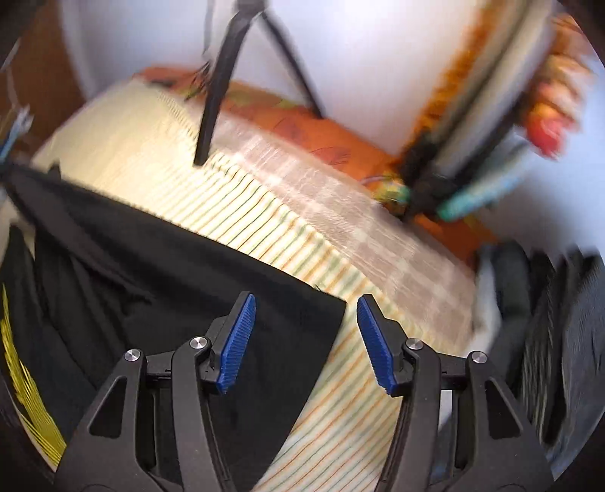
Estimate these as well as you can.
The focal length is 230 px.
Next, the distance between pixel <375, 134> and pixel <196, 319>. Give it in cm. 27.0 centimetres
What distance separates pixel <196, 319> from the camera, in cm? 15.1 centimetres
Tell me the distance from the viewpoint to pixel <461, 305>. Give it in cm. 18.4 centimetres
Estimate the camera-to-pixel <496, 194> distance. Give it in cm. 13.8 centimetres
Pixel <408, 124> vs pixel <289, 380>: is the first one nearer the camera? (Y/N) N
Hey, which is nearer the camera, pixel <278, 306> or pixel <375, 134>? pixel <278, 306>
